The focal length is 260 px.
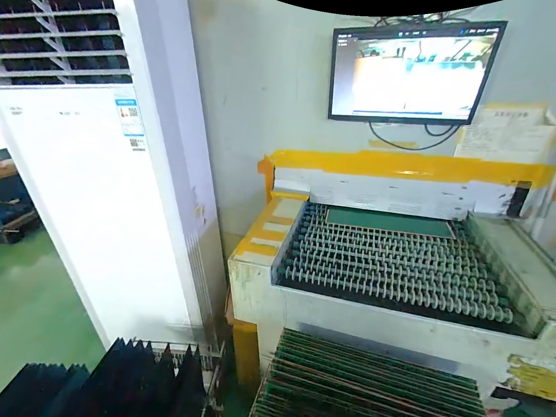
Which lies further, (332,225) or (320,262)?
(332,225)

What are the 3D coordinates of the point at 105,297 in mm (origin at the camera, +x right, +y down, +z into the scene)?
(-875, 451, 1338)

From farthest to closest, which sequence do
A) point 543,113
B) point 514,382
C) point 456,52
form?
point 543,113 > point 456,52 > point 514,382

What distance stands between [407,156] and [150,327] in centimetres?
159.7

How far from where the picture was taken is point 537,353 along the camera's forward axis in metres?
0.716

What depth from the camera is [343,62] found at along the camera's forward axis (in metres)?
1.005

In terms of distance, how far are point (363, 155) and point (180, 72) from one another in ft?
2.725

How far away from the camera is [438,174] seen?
1210 millimetres

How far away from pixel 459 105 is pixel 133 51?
113.1 cm

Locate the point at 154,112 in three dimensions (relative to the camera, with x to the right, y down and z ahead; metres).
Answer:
(-0.385, -0.300, 0.824)

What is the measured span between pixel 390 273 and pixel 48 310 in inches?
104.49

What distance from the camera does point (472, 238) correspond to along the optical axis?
44.22 inches

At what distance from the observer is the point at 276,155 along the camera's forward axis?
1.311 metres

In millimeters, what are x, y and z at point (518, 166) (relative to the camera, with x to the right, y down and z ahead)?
(1032, -181, 1129)

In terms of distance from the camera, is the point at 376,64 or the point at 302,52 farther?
the point at 302,52

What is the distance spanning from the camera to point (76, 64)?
0.833 m

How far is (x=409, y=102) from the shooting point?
3.405ft

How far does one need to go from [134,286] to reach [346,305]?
1119mm

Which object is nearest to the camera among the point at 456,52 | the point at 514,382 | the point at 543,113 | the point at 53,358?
the point at 514,382

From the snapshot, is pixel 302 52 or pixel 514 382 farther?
pixel 302 52

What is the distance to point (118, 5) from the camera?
0.692 m

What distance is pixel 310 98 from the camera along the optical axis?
1.158 metres

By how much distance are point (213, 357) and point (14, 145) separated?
1.078 meters
